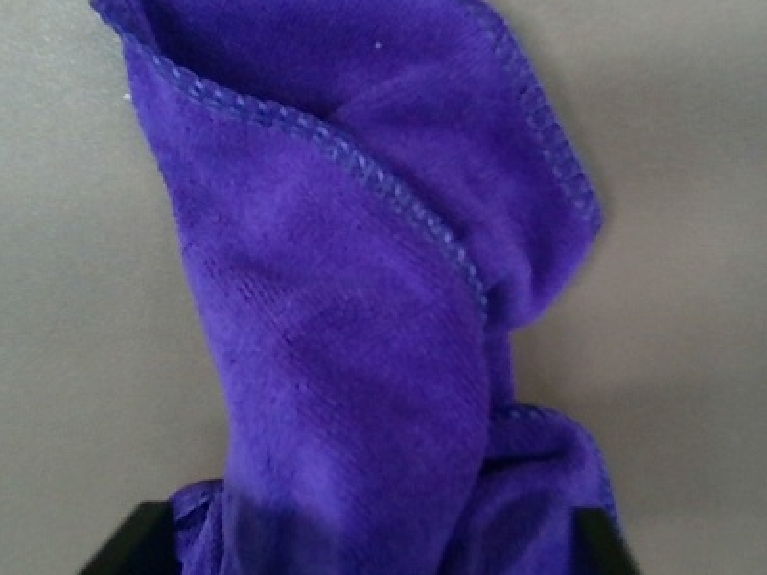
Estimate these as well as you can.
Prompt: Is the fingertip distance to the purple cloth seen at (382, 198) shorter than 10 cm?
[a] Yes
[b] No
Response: [a]

